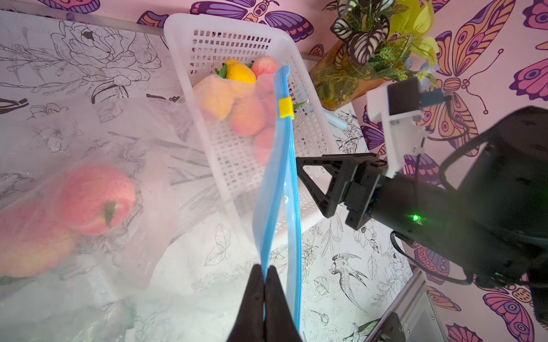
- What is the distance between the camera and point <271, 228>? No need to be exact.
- ~9 cm
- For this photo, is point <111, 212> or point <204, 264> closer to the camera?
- point <111, 212>
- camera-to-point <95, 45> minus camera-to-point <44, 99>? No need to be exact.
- ~5 cm
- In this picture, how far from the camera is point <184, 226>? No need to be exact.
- ~31 cm
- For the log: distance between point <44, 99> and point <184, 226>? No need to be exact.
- ~25 cm
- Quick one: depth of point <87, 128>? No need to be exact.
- ~28 cm
